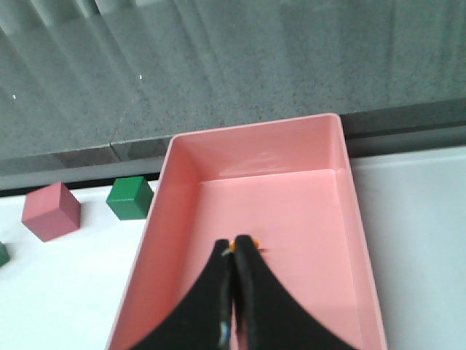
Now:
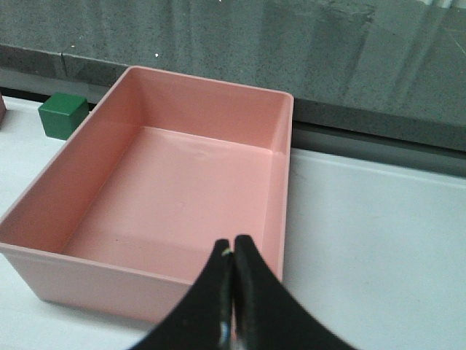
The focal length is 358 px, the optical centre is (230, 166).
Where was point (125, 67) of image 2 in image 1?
[169, 138]
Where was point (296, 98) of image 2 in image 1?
[342, 115]
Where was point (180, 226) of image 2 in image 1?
hidden
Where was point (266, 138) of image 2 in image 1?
[323, 159]
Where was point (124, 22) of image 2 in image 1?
[154, 87]
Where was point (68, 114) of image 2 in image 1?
[132, 199]
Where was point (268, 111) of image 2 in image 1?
[317, 135]
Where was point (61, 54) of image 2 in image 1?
[109, 144]
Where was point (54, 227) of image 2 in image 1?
[155, 322]
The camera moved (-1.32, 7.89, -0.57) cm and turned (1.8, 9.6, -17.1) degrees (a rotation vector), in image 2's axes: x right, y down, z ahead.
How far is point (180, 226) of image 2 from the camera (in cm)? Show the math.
In image 1: hidden, so can't triangulate
Estimated depth: about 44.0 cm
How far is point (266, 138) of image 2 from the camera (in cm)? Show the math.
In image 1: (323, 159)
Lens distortion: small
Corrected for the turn = (323, 159) rotated by (-1.8, -9.6, 17.1) degrees = (258, 188)
Parallax in y = 188 - 138 = 50 px
Pixels from centre = 188 - 166 = 22 px
Depth = (focal length * move down - pixels from centre * move ahead) / parallax = (358 * 7.89 - 22 * (-0.57)) / 50 = (2824.62 - (-12.54)) / 50 = 2837.16 / 50 = 56.7 cm
